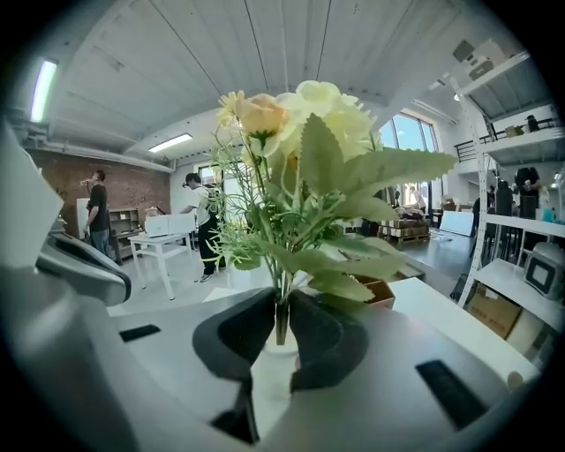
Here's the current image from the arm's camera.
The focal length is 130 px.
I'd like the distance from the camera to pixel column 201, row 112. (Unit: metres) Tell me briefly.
I'd estimate 1.57 m.
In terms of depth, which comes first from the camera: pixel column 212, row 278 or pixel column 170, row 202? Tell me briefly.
Pixel column 212, row 278, I think.
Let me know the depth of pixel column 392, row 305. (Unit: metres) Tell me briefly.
Estimated at 0.23 m.
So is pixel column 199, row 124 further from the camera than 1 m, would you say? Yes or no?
yes
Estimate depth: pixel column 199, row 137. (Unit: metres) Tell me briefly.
Maybe 2.56 m.
